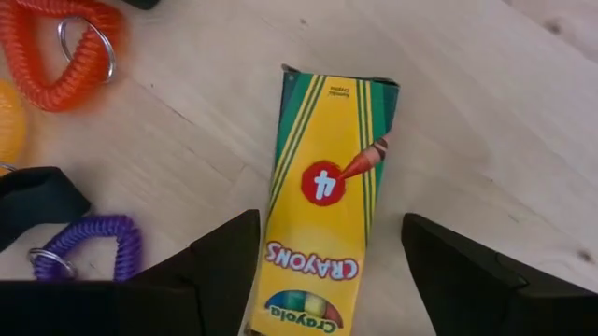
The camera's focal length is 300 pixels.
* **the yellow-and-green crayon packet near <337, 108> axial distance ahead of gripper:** 0.008 m
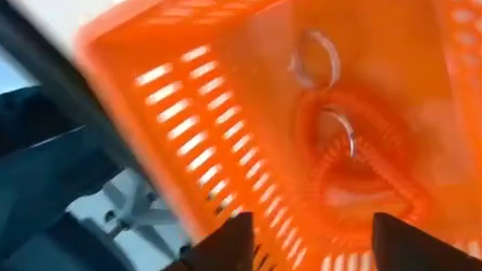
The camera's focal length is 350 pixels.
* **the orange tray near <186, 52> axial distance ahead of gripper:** 0.047 m
